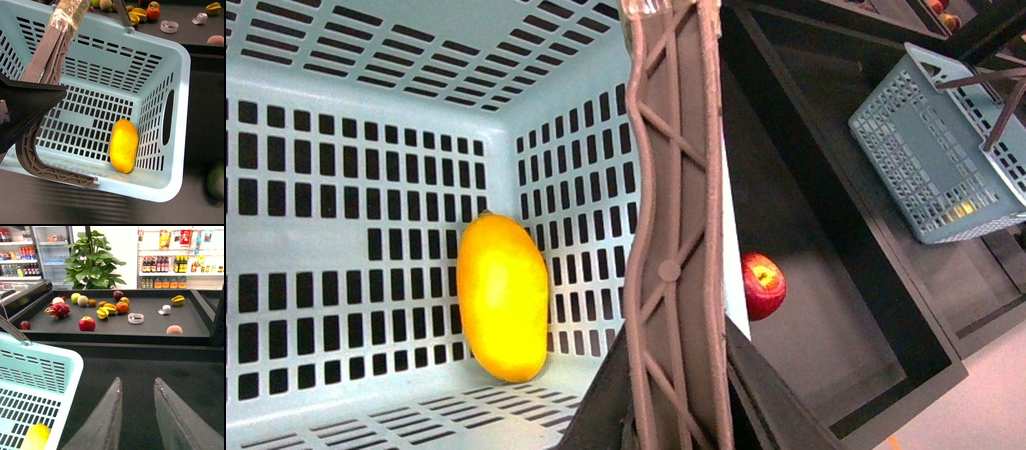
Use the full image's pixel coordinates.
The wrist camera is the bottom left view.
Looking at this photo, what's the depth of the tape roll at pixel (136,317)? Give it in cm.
117.0 centimeters
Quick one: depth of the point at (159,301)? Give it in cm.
144.8 centimeters
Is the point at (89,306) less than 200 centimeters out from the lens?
yep
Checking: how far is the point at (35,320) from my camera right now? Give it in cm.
124.8 centimeters
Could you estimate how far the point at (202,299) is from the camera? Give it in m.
1.257 meters
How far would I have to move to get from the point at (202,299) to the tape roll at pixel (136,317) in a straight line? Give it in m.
0.499 meters
